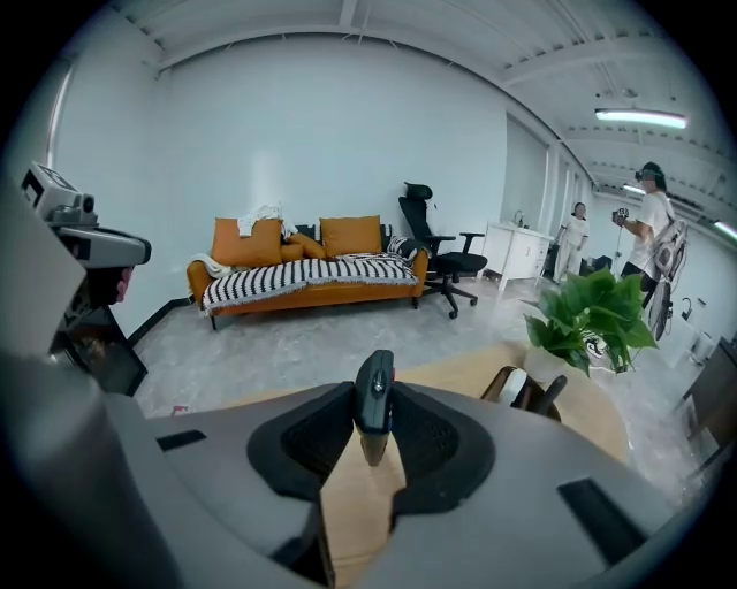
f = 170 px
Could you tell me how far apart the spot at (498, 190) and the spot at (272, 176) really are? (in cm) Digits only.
260
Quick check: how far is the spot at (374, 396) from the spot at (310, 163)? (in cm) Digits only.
175
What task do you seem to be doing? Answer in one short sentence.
I seem to be moving a small dark object over a wooden table, perhaps to tidy it away.
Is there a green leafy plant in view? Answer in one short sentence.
Yes, there is a green leafy plant on the right.
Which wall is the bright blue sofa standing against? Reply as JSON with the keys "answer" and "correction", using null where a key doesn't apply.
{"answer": "the white wall at the back of the room", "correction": "the sofa is orange-brown, not bright blue"}
